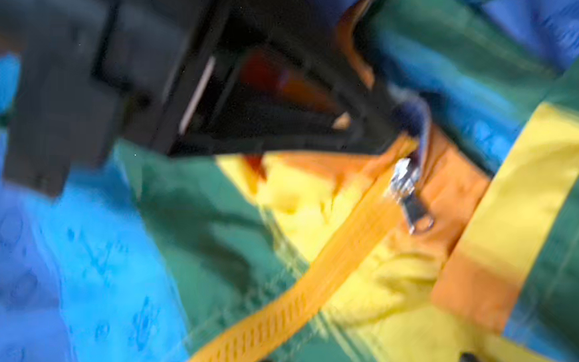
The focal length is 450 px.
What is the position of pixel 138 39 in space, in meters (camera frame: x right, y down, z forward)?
(-0.034, -0.031, 0.104)

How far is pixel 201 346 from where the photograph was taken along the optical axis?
7.67 inches

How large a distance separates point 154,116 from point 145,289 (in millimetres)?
111

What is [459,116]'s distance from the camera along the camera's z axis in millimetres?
180

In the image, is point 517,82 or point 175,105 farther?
point 517,82

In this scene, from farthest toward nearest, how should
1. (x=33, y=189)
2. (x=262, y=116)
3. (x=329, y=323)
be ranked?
(x=329, y=323)
(x=262, y=116)
(x=33, y=189)

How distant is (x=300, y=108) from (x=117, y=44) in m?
0.071

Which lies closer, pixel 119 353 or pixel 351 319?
pixel 351 319

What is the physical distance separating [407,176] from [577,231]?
62 mm

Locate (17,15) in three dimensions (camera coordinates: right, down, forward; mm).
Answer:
(-62, -36, 109)

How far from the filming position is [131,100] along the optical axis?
114 millimetres

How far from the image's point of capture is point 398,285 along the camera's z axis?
0.564 ft

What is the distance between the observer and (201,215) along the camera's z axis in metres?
0.224

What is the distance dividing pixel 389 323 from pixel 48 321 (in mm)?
162

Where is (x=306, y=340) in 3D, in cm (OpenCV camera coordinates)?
(0.8, 5.6, 18.0)

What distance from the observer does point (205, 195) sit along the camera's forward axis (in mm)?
229

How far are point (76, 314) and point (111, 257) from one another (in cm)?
2.6

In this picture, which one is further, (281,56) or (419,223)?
(419,223)

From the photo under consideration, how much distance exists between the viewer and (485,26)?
185 mm

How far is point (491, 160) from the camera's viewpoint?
170mm

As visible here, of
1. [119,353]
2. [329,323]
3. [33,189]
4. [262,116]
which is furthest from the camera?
[119,353]

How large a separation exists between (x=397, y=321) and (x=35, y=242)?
196mm

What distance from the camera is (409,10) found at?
198mm
